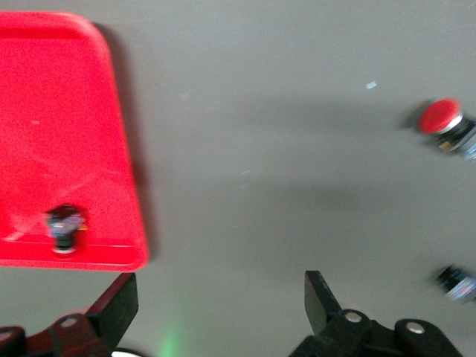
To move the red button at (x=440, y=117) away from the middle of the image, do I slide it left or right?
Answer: Right.
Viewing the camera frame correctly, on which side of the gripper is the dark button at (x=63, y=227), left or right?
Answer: Left.
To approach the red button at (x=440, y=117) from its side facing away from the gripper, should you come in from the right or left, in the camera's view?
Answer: Right.
